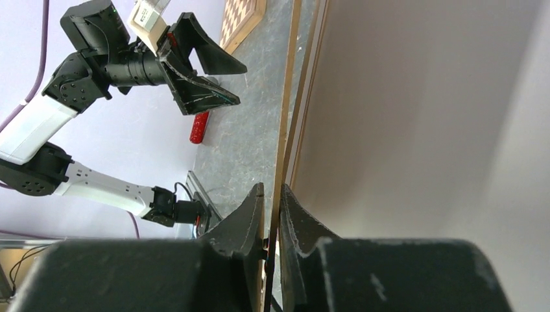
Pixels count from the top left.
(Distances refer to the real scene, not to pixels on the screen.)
The distance from the point at [398, 53] to the point at [252, 177] is 0.328 m.
The 3D distance between the point at [95, 84] and the point at [352, 184] comes to 0.396 m.
The point at [453, 203] and the point at [30, 146] sit about 0.626 m from each other.
Subtracting the depth of the point at [453, 203] from that of the point at [30, 146] gives 0.291 m.
